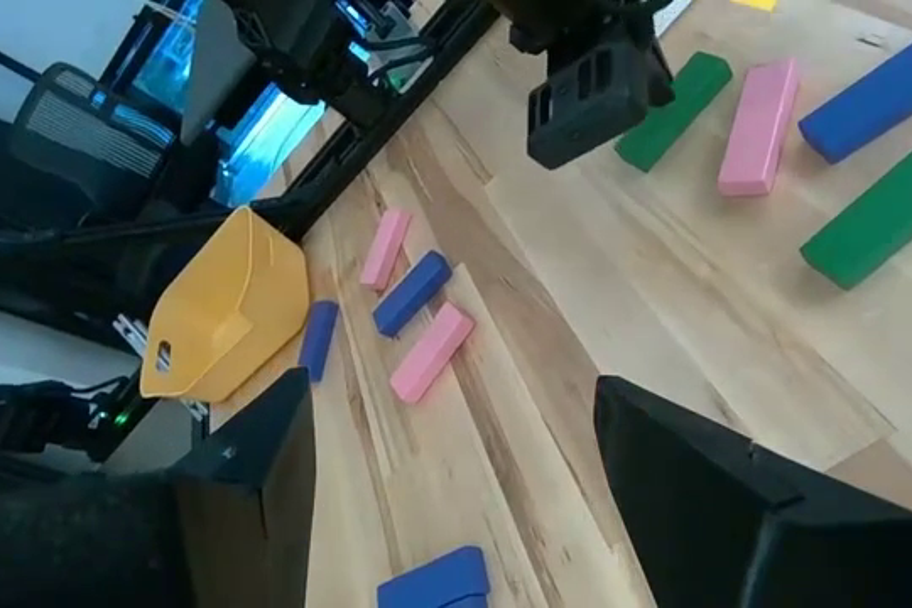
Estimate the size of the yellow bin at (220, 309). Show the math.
Real size ~ 21.3 cm
Opposite edges: (157, 396), (291, 241)
Size in pixels = sqrt((291 - 157)**2 + (396 - 241)**2) = 205 px
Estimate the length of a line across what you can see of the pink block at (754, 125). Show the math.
Real size ~ 2.5 cm
Opposite edges: (734, 121), (783, 133)
Size in pixels = sqrt((783 - 734)**2 + (133 - 121)**2) = 50 px
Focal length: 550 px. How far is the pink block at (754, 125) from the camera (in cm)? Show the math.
Depth = focal length * real size / size in pixels = 550 * 2.5 / 50 = 27.5 cm
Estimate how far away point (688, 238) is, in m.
0.306
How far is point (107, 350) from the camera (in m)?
2.768
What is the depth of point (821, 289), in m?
0.251
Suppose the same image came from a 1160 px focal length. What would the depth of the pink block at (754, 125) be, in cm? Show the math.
Depth = focal length * real size / size in pixels = 1160 * 2.5 / 50 = 58.0 cm
